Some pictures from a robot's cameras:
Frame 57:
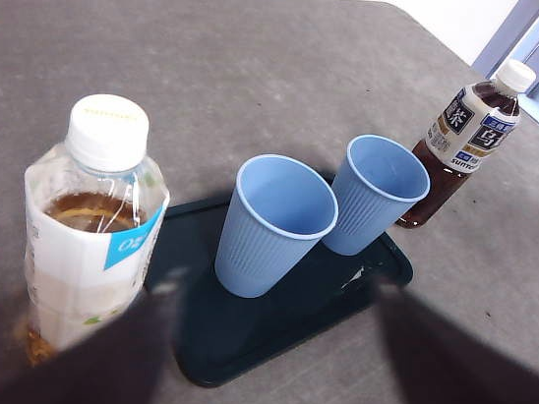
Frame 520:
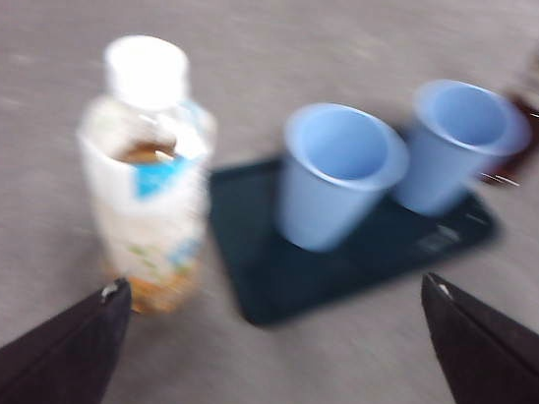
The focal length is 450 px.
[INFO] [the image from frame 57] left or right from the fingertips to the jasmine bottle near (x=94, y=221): left
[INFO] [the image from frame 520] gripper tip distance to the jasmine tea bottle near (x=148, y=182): 11.6 cm
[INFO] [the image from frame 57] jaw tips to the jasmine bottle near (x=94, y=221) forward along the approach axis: 6.9 cm
